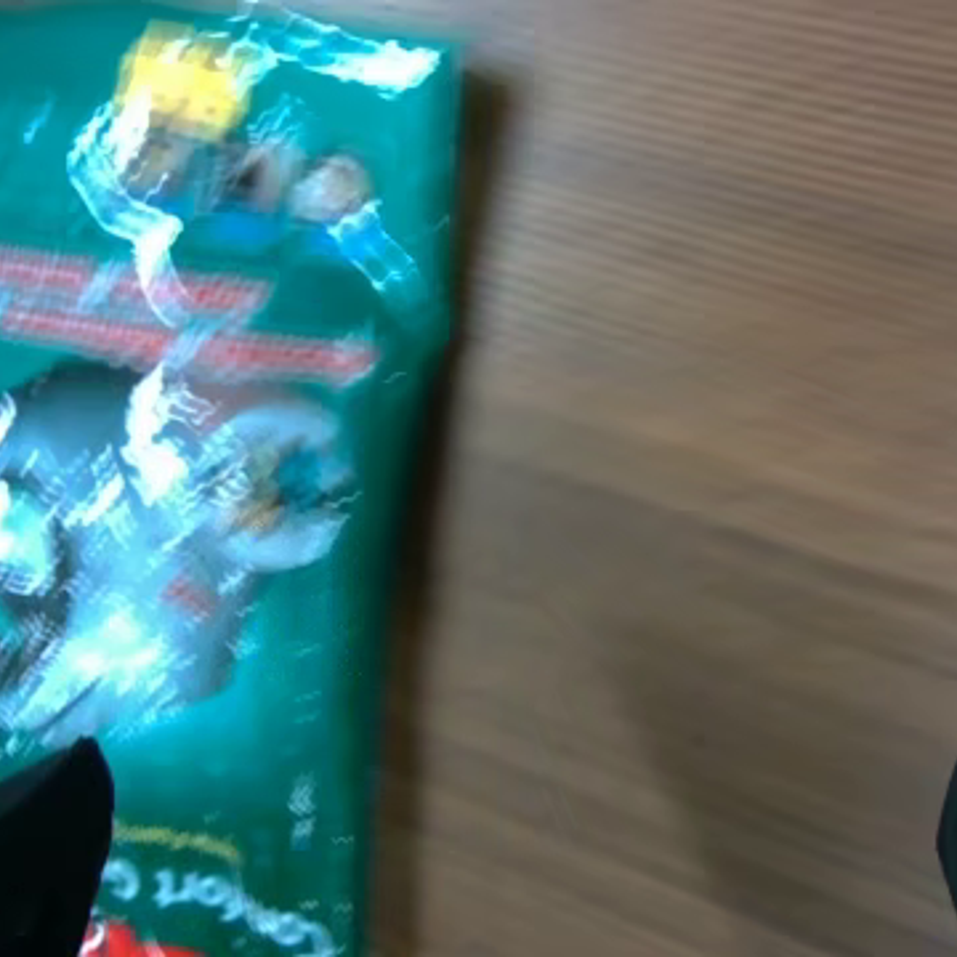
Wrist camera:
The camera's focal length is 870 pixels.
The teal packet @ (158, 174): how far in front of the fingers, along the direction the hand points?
0.091 m
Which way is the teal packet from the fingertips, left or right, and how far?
left by 0.067 m
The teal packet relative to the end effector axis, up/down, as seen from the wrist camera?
up by 0.056 m
